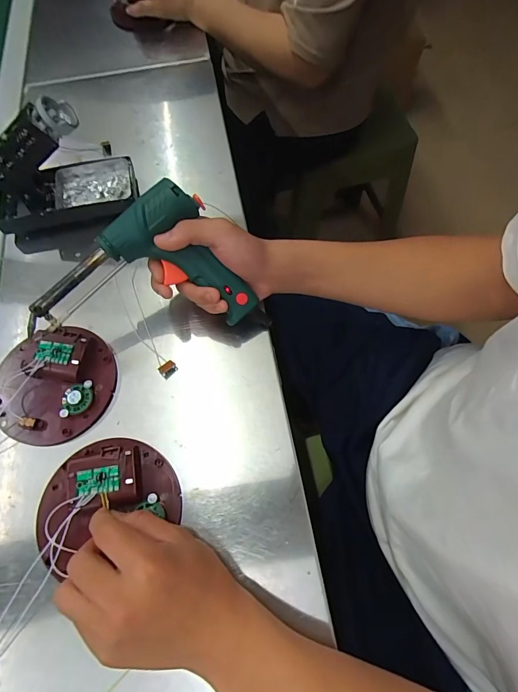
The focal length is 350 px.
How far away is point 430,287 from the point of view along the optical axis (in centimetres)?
36.0

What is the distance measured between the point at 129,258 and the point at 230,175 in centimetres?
23.0

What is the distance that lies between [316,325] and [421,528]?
0.984 feet

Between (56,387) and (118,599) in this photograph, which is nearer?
(118,599)

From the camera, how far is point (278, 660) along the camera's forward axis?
0.229 m

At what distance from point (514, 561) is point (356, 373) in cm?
32.2

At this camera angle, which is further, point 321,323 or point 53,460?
point 321,323

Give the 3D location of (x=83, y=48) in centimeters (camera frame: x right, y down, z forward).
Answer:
(-49.4, -83.8, 101.0)

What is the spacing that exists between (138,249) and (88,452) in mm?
190

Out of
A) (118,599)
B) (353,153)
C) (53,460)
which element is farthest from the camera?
(353,153)

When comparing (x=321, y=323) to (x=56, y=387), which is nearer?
(x=56, y=387)

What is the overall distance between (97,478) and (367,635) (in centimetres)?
34.3

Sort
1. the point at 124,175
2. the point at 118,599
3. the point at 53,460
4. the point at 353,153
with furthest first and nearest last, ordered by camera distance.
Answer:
the point at 353,153
the point at 124,175
the point at 53,460
the point at 118,599

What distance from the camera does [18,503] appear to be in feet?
1.045

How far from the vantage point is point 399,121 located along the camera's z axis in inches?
37.35

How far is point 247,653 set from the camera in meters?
0.232

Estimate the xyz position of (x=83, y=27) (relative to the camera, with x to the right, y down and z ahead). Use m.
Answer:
(-0.465, -0.841, 0.948)

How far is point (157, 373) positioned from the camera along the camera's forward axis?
1.199 feet

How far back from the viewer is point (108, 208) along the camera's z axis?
0.438 m

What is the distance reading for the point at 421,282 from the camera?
14.20 inches

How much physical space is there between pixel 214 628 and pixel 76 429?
0.687ft

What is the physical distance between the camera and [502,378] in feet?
0.917

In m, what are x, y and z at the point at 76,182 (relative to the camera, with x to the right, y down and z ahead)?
(-0.243, -0.216, 0.472)
